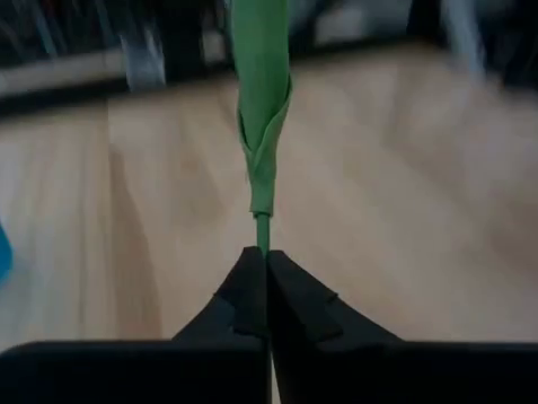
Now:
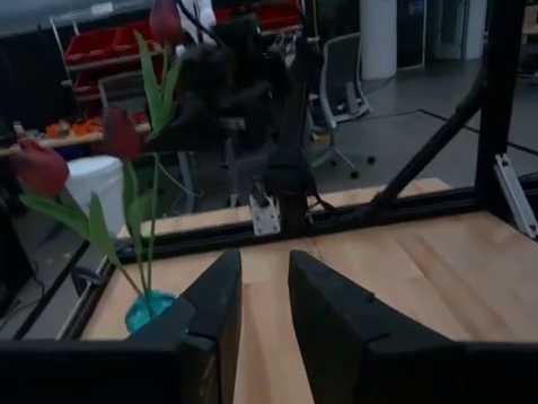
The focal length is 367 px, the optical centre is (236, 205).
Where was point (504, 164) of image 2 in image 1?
out of view
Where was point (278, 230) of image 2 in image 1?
[161, 78]
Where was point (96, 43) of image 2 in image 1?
out of view
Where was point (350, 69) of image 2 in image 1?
out of view
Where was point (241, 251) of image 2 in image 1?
[109, 105]
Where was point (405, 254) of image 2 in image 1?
[336, 93]
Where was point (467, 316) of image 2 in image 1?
[427, 157]
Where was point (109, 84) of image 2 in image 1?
out of view
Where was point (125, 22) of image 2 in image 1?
out of view
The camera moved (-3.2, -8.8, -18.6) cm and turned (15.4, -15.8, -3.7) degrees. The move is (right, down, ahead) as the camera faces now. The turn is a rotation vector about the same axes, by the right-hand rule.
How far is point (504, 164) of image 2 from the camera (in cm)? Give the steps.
In image 1: out of view, so can't triangulate
Depth ≈ 64.0 cm
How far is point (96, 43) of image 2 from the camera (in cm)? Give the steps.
In image 1: out of view, so can't triangulate
Depth ≈ 342.8 cm
